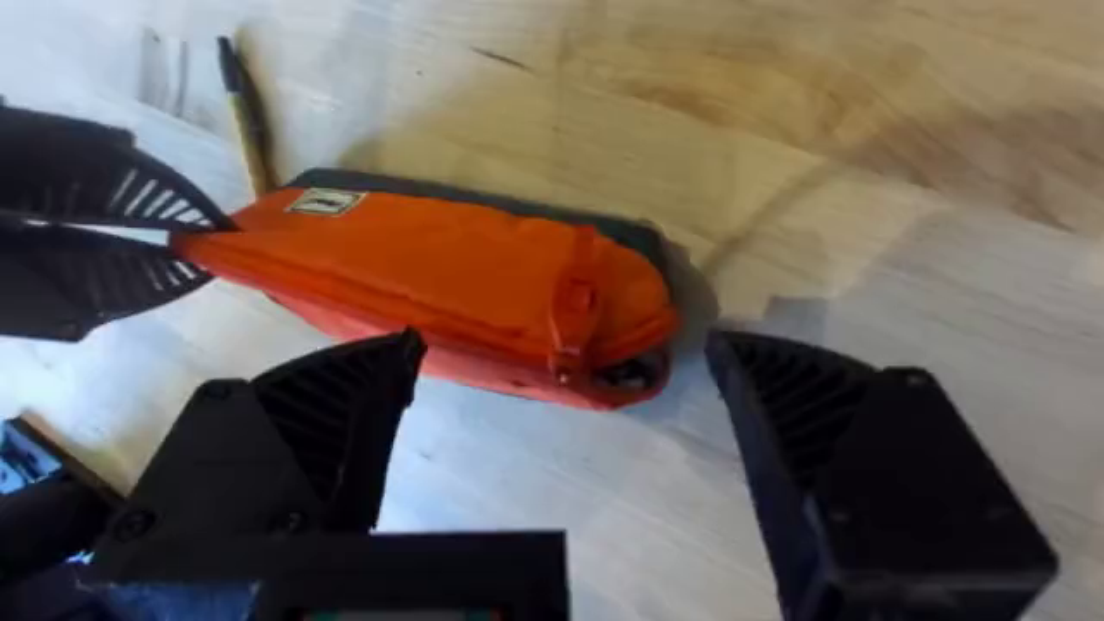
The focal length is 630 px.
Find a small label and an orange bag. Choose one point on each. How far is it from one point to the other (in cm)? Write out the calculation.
Small label: pixel (319, 200), depth ≈ 29.4 cm
Orange bag: pixel (535, 302), depth ≈ 22.3 cm
Difference across the image ≈ 11.3 cm
Depth difference = 29.4 - 22.3 = 7.1 cm
Straight-line distance = √(difference across the image² + depth difference²) = √(11.3² + 7.1²) = 13.3 cm
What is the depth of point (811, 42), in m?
0.246
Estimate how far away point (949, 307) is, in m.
0.238
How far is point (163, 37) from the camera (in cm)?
39.2
